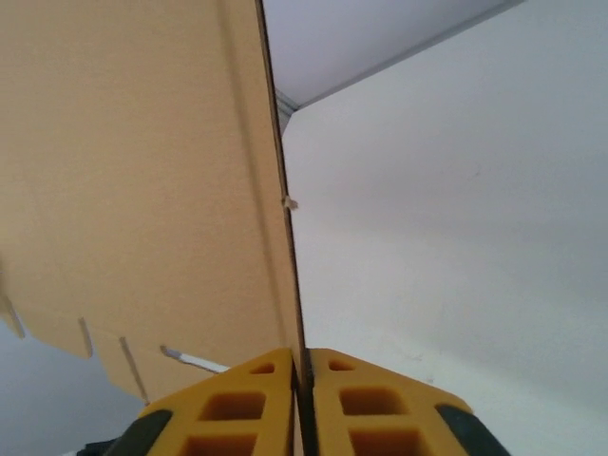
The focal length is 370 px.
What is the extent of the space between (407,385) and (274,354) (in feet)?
0.101

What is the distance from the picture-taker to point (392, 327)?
367mm

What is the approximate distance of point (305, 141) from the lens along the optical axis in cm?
76.5

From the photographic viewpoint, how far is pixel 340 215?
0.533 meters

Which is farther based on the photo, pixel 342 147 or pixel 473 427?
pixel 342 147

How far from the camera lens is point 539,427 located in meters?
0.236

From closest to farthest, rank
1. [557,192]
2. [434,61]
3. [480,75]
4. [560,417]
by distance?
[560,417], [557,192], [480,75], [434,61]

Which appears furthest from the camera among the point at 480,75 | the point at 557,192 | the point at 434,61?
the point at 434,61

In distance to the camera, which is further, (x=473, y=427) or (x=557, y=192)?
(x=557, y=192)

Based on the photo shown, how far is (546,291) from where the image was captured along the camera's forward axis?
270 millimetres

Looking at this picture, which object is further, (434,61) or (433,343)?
(434,61)

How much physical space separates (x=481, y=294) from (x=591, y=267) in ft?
0.263

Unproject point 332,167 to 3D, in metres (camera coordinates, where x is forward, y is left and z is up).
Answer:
(0.621, -0.043, 0.100)

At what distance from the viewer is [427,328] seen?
335mm

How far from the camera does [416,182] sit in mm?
438

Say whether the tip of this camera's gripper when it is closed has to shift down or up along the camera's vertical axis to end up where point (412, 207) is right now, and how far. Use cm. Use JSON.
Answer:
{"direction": "up", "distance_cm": 5.8}

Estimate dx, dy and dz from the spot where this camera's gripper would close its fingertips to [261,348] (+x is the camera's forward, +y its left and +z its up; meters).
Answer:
(0.009, 0.013, 0.002)

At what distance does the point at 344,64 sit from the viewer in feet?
2.257

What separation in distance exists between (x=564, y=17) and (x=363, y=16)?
29.3 centimetres

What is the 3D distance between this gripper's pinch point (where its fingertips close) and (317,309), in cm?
38.6

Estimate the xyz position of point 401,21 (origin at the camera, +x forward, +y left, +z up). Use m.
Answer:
(0.563, -0.146, 0.315)

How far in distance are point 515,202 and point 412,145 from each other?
18.1 cm

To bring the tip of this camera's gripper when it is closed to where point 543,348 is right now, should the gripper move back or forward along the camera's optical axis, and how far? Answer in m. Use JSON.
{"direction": "forward", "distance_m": 0.162}

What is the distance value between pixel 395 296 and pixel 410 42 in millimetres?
428

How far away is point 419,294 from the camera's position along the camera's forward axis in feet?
1.182

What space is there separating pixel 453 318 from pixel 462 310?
1.0cm

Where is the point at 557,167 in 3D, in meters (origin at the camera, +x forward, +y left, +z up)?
(0.309, -0.211, 0.050)
